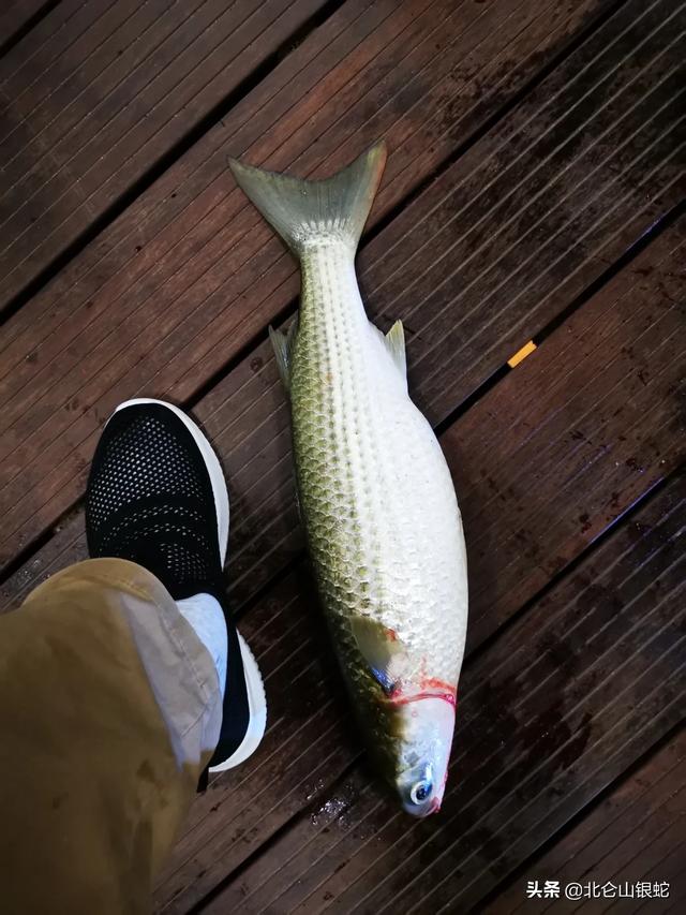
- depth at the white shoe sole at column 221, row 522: 72.5cm
